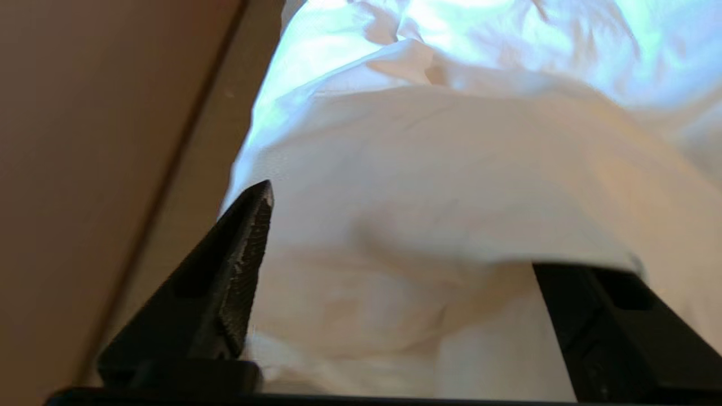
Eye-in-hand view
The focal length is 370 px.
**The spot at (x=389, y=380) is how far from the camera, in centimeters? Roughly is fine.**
About 32 cm from the camera.

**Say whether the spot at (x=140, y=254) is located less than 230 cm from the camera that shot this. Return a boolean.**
true

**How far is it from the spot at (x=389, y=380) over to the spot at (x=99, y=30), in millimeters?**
approx 1280 mm

